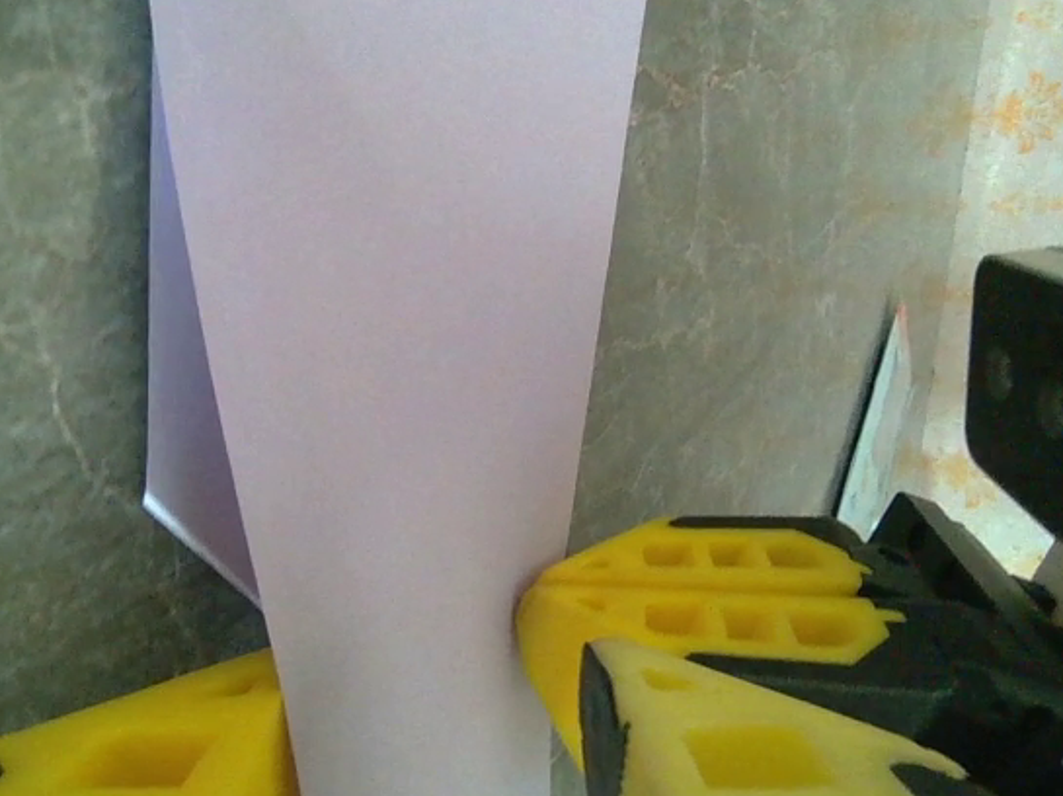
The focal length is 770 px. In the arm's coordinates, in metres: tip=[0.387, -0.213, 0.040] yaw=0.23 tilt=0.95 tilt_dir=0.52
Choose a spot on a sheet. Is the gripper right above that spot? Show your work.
Sheet: pixel (414, 318)
Spot straight below the gripper: (312, 622)
Error right in the picture: about 0.023 m
Error up in the picture: about 0.041 m
Picture right, in the arm's axes = (cos(yaw), sin(yaw)) = (cos(0.23), sin(0.23)) = (0.974, 0.228)
Picture up, in the arm's axes = (-sin(yaw), cos(yaw)) = (-0.228, 0.974)
Move = error right * picture right + error up * picture up = 0.023 * (0.974, 0.228) + 0.041 * (-0.228, 0.974) = (0.013, 0.045) m
Target = tip + move = (0.387, -0.213) + (0.013, 0.045) = (0.400, -0.168) m
Distance to move = sqrt(0.013^2 + 0.045^2) = 0.047 m
Lined up (within 0.02 m)? 0.047 >= 0.02, so no
